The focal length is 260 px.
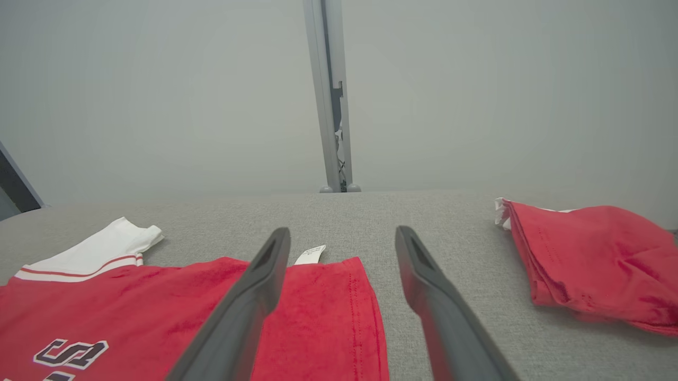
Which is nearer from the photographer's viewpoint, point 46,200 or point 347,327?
point 347,327

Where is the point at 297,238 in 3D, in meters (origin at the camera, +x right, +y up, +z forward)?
(-0.049, -0.033, 0.307)

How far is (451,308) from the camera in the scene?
0.229 feet

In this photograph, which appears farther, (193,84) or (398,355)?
(193,84)

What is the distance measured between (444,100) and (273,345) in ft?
1.974

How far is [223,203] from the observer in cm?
41.9

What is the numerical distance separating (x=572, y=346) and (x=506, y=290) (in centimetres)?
5.8

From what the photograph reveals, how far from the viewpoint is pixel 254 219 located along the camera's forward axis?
0.355 m

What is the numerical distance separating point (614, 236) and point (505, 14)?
1.599ft

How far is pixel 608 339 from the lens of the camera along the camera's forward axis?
184mm

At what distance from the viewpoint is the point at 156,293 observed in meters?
0.239

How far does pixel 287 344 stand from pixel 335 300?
0.163 ft

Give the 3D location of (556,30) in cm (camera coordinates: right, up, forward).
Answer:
(43.2, 35.7, 49.7)

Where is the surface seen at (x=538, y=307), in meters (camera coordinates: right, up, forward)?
(0.165, -0.080, 0.211)

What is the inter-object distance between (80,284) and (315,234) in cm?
25.0

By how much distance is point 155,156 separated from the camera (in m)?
0.721

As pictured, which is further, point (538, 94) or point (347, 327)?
point (538, 94)

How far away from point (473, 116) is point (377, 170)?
0.253m

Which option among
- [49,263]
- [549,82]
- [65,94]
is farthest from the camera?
[65,94]

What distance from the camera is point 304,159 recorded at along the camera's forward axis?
2.249ft

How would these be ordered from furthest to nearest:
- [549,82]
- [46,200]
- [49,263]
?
[46,200] → [549,82] → [49,263]

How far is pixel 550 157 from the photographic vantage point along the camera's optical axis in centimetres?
61.6

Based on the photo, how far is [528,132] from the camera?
1.952 ft
